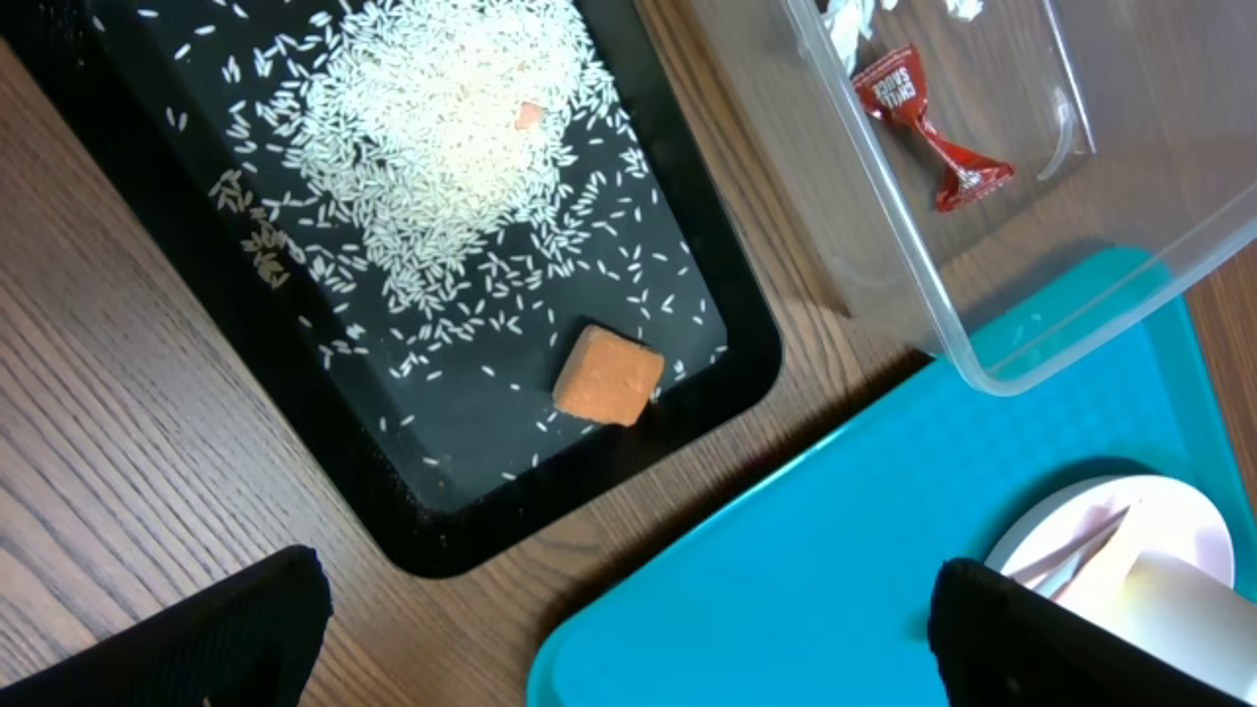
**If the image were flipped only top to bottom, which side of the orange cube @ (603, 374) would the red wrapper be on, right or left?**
right

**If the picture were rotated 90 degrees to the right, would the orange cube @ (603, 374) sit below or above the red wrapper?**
above

